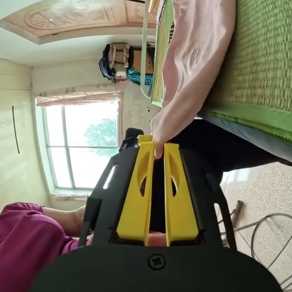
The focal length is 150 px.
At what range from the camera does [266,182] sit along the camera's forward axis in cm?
78.7

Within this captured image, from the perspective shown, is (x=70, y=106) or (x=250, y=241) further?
(x=70, y=106)

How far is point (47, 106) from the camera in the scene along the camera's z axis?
143.96 inches

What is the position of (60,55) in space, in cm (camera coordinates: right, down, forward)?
(-214.8, -221.0, 294.9)

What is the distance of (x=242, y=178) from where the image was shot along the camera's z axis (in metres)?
1.059

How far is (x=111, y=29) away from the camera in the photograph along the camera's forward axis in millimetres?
2124

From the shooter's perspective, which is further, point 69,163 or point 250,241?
point 69,163

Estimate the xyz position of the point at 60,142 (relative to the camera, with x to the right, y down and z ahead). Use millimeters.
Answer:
(-2722, -108, 4298)

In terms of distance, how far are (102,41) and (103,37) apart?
21.0 cm

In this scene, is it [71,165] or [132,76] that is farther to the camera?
[71,165]

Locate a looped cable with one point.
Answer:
[282,244]

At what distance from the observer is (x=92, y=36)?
2.173 metres

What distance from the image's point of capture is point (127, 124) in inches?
152.46

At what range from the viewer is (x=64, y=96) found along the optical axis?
3590mm

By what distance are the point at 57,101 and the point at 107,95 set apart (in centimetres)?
148.5

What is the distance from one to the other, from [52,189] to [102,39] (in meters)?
4.926

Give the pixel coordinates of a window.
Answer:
(79, 143)

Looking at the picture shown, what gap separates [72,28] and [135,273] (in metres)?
3.169

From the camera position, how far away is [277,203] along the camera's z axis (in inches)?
25.84
